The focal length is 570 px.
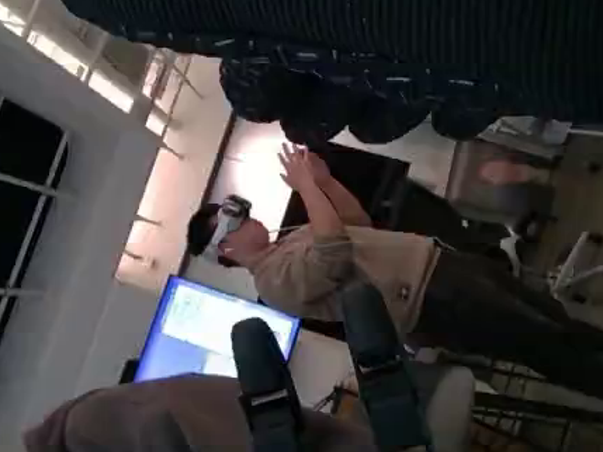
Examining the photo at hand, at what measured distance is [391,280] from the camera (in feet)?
4.448

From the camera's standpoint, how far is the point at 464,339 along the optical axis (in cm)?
140.4

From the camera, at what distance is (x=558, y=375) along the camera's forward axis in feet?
4.643

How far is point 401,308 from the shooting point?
4.376ft

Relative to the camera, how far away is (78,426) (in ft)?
2.182

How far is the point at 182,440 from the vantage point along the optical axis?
0.618 metres

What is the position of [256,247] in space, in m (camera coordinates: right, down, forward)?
(-0.124, 0.059, 1.573)

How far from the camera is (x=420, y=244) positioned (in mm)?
1402

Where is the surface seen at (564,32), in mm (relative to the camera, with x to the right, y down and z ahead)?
(33, -24, 68)

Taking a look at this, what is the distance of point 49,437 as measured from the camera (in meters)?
0.666

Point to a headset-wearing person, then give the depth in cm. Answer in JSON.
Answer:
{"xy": [328, 260], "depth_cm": 138.9}
